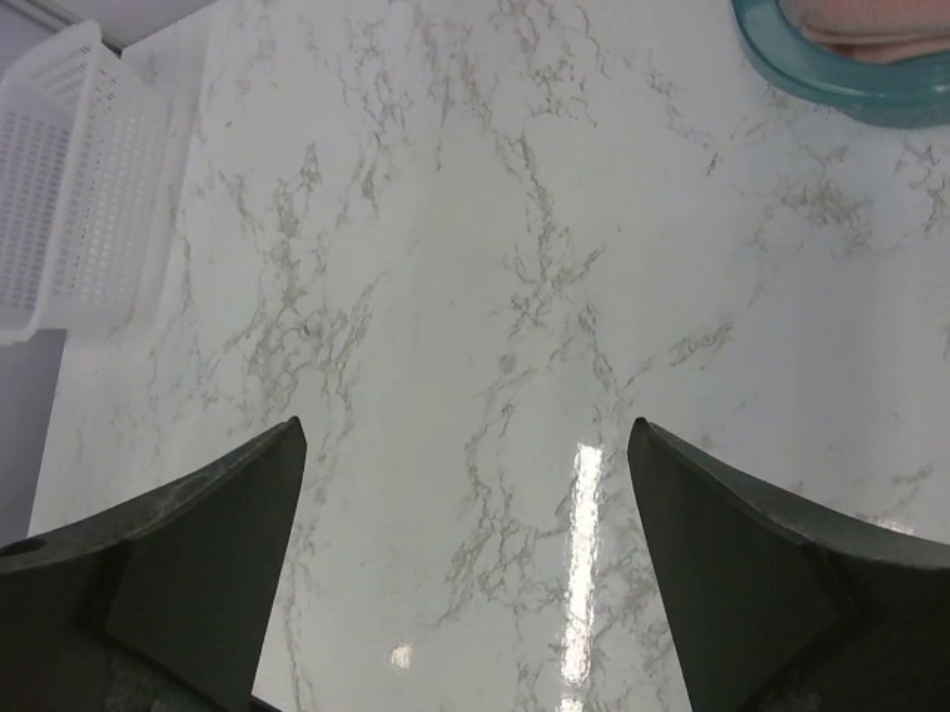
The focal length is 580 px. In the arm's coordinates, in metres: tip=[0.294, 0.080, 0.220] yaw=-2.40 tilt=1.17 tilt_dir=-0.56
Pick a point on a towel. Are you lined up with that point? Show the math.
Towel: at (869, 30)
Spot straight below the gripper: (670, 464)
Error right in the picture ≈ 0.115 m
Error up in the picture ≈ 0.174 m
Picture right, in the arm's axes = (cos(yaw), sin(yaw)) = (cos(-2.40), sin(-2.40)) = (-0.737, -0.675)
Picture up, in the arm's axes = (-sin(yaw), cos(yaw)) = (0.675, -0.737)
Move = error right × picture right + error up × picture up = 0.115 × (-0.737, -0.675) + 0.174 × (0.675, -0.737) = (0.033, -0.206) m
New position = tip + move = (0.294, 0.080) + (0.033, -0.206) = (0.327, -0.126) m
Length of the move = √(0.033² + (-0.206)²) = 0.209 m
Lined up (within 0.02 m)? 0.209 ≥ 0.02, so no
